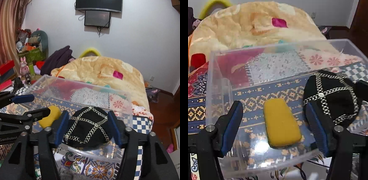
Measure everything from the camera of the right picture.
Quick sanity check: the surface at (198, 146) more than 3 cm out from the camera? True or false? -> True.
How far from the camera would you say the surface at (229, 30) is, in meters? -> That's 0.546 m.
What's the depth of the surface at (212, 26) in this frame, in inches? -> 21.3 in, roughly.
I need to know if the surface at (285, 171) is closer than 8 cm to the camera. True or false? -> False.
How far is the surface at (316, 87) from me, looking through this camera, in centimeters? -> Around 19.4 cm.
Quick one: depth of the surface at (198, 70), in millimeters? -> Maybe 318 mm.
